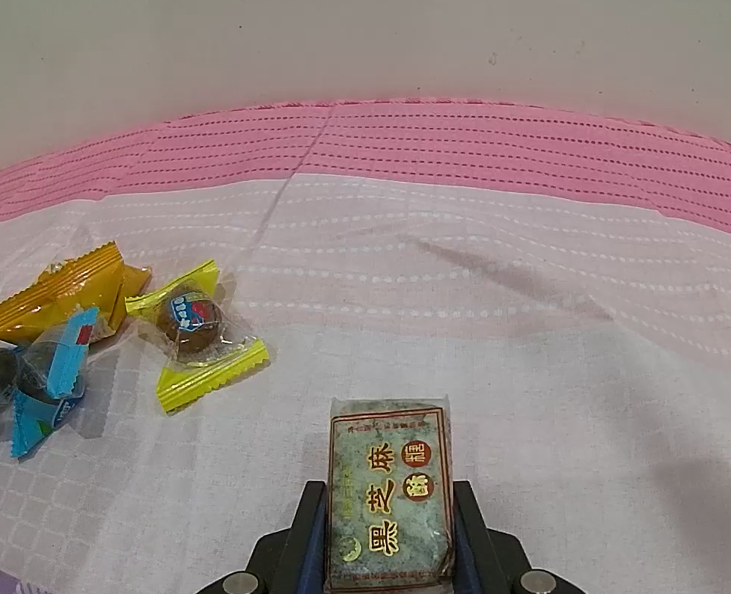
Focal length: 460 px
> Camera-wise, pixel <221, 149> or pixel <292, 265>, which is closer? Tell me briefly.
Pixel <292, 265>, by the look of it.
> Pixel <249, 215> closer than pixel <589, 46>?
Yes
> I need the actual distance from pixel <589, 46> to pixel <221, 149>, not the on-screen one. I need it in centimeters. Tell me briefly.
Roughly 30.4 cm.
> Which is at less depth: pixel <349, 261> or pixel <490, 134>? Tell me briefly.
Closer: pixel <349, 261>
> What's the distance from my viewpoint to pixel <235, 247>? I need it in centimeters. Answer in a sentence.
I'd estimate 21.5 cm.
